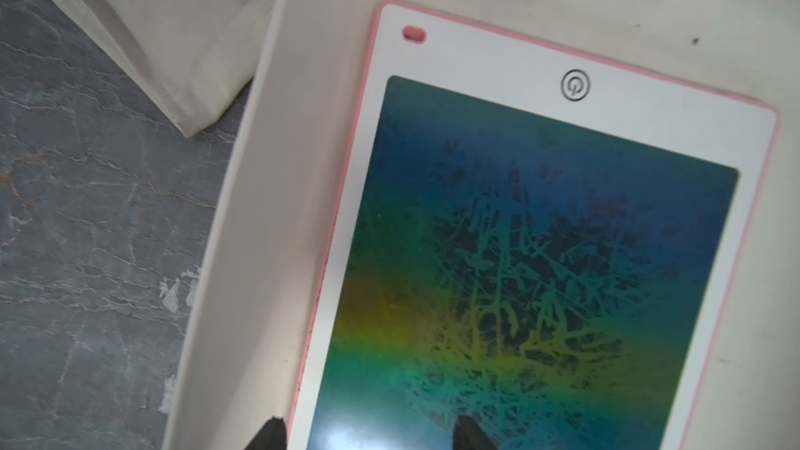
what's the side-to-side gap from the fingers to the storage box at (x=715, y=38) Probably 157 mm to the right.
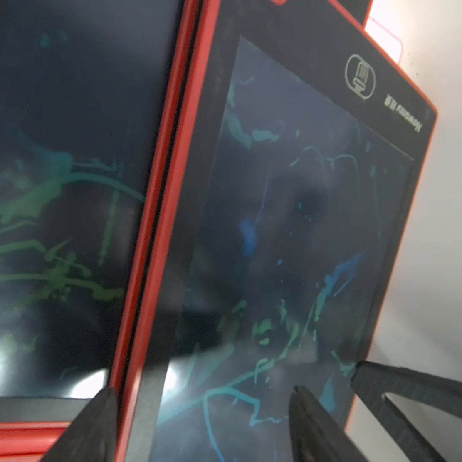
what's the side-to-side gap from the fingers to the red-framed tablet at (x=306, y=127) Probably 46 mm to the right.
